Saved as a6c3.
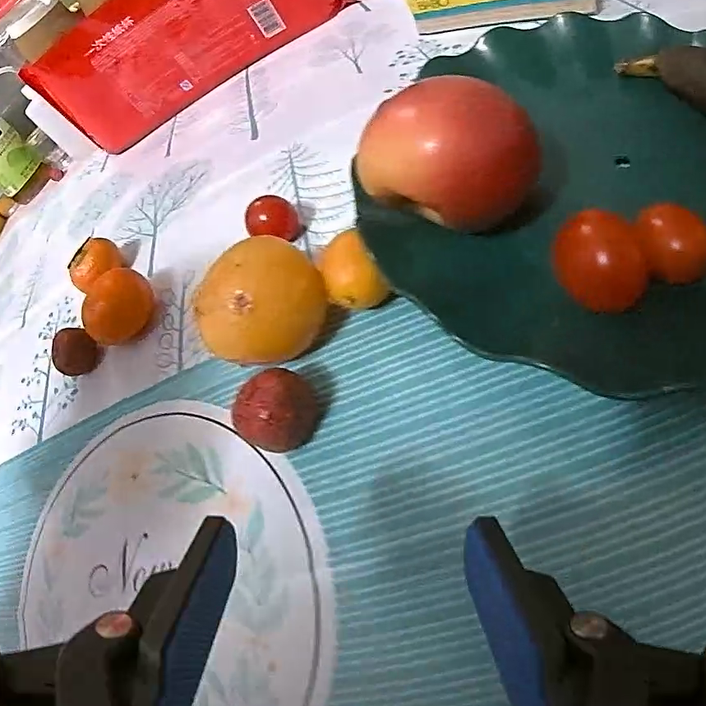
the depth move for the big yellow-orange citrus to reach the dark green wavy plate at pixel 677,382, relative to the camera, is closer
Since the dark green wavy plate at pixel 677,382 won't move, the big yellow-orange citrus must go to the right in the image to meet it.
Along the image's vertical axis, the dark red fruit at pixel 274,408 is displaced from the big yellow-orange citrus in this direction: down.
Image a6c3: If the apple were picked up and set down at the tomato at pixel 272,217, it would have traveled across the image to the left.
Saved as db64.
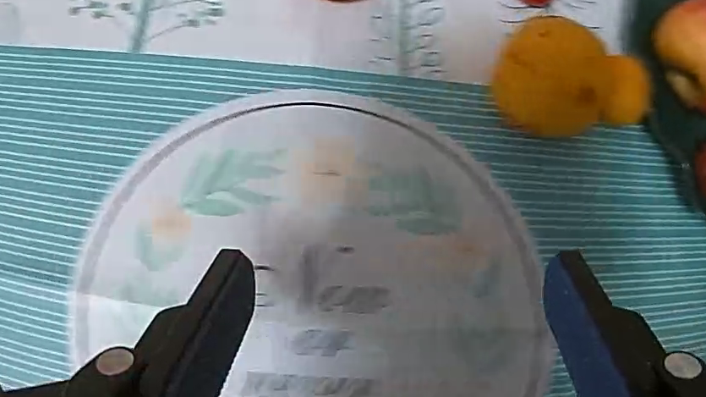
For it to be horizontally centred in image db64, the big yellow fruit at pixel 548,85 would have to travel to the left.
